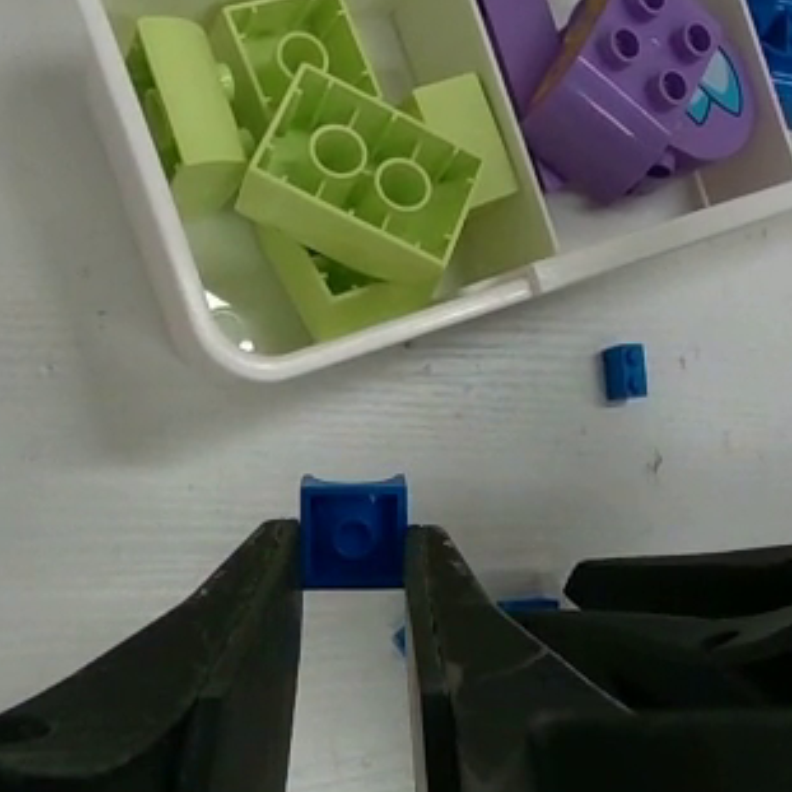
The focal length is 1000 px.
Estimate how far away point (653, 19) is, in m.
0.242
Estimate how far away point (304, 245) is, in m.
0.231
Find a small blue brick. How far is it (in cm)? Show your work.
Location: (357, 525)
Endpoints: (353, 485), (353, 589)
Size in pixels = 589 - 485 = 104 px
Physical size: about 1.5 cm
Distance = focal length * physical size / size in pixels = 1000 * 1.5 / 104 = 14.4 cm
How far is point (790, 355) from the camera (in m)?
0.329
